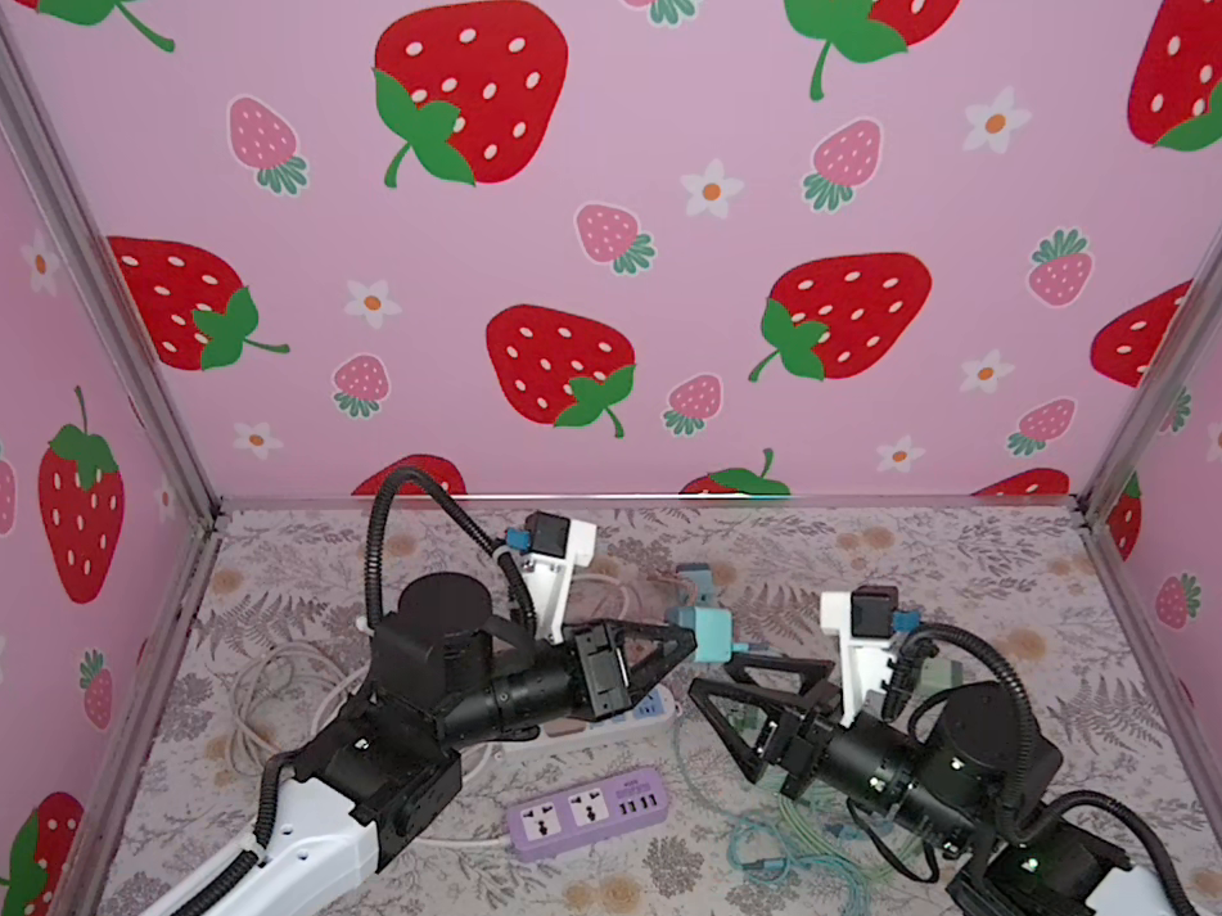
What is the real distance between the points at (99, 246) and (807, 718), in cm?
87.5
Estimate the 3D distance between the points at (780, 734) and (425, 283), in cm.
68.2
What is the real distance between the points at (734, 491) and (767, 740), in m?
0.694
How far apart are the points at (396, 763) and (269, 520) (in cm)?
75.9
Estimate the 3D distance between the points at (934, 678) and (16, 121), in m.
1.059
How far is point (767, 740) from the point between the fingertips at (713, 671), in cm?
8.0
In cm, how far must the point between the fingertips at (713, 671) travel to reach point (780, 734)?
9.2
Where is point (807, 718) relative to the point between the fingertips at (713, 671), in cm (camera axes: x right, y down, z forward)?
5.0, 2.3, -8.8
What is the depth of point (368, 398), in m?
1.159
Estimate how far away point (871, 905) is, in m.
0.900
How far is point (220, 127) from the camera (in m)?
0.902
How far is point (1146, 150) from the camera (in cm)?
92.4
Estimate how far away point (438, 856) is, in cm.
93.2
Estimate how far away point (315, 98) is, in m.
0.888
